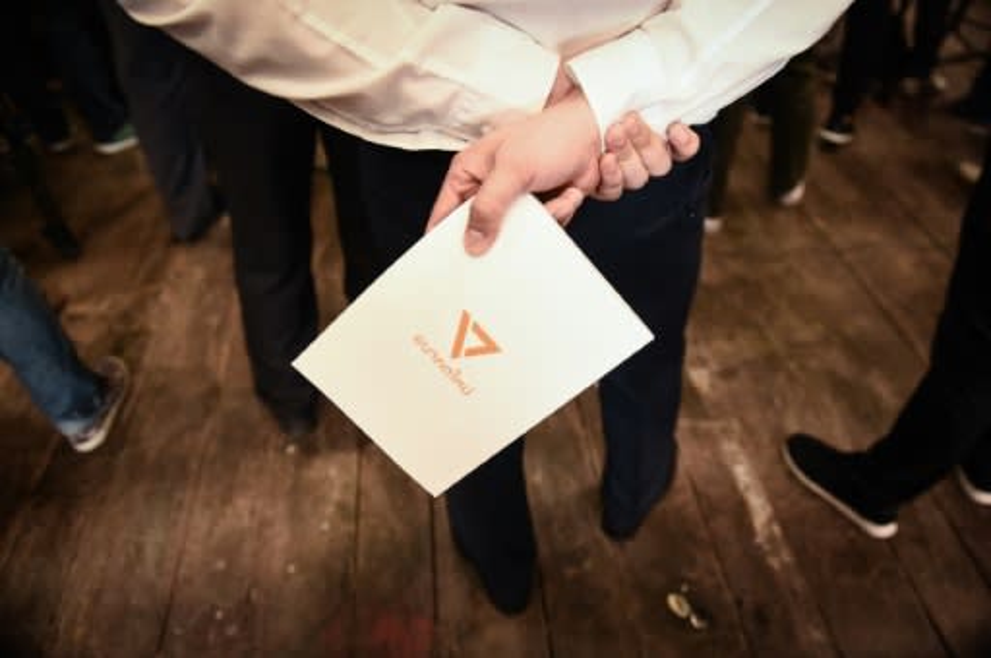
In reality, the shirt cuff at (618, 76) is 6.7 cm wide.
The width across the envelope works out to 17.6 cm.
